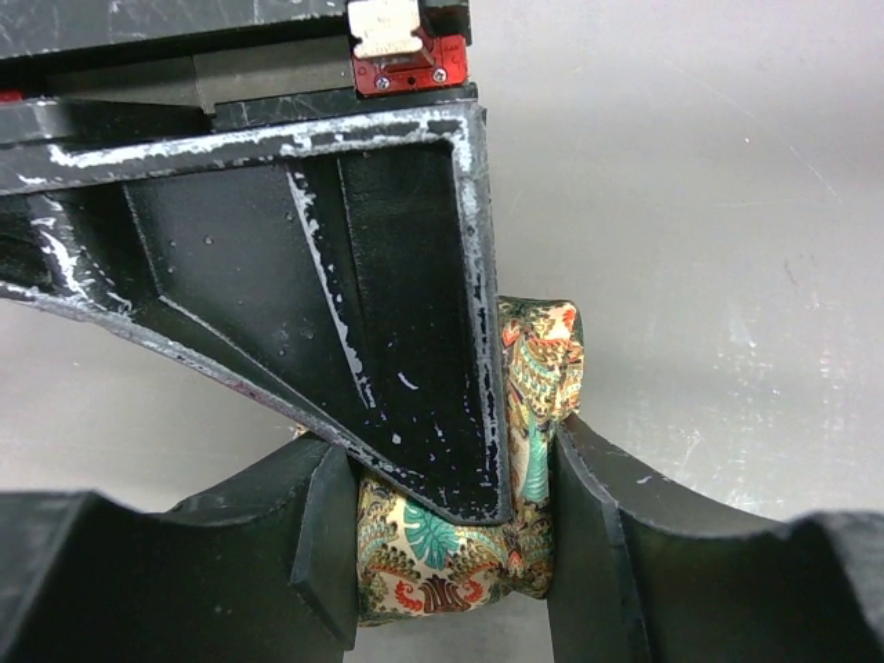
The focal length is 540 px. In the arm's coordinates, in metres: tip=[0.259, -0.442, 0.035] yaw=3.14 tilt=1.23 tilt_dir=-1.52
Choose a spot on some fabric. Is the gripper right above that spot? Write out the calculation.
Fabric: pixel (421, 565)
Where the gripper would land: (452, 401)
Error right in the image ≈ -0.001 m
Error up in the image ≈ -0.040 m
Image right, in the arm's axes = (cos(yaw), sin(yaw)) = (cos(3.14), sin(3.14)) = (-1.000, 0.002)
Image up, in the arm's axes = (-sin(yaw), cos(yaw)) = (-0.002, -1.000)
Move = error right * image right + error up * image up = -0.001 * (-1.000, 0.002) + (-0.040) * (-0.002, -1.000) = (0.001, 0.040) m
Target = tip + move = (0.259, -0.442) + (0.001, 0.040) = (0.260, -0.402) m
Length of the move = sqrt(0.001^2 + 0.040^2) = 0.040 m
Lined up (within 0.02 m)? 0.040 >= 0.02, so no
